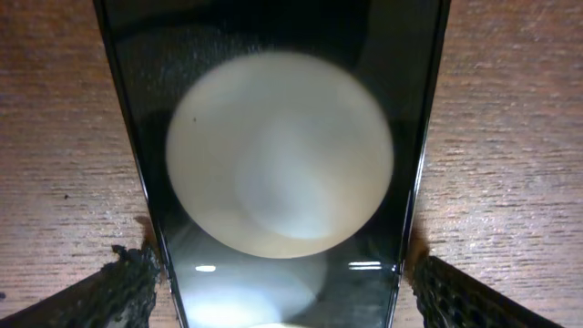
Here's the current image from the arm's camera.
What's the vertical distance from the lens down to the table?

78 millimetres

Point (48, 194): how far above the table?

0 millimetres

